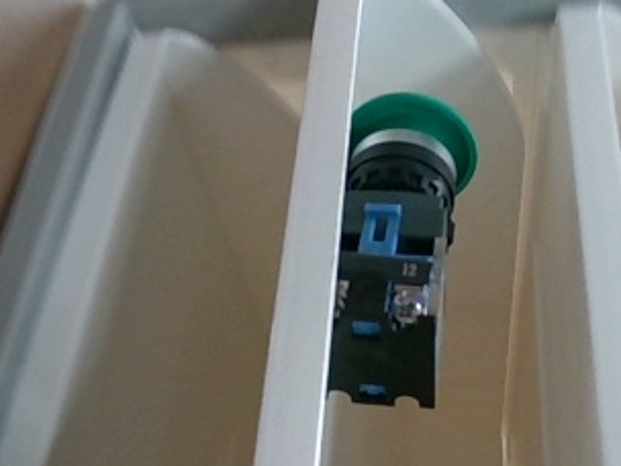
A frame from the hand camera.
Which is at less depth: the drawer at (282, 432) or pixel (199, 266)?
The drawer at (282, 432)
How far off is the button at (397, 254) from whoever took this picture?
17.6cm
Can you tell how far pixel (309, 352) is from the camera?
15.2cm
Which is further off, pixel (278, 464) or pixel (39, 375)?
Pixel (39, 375)
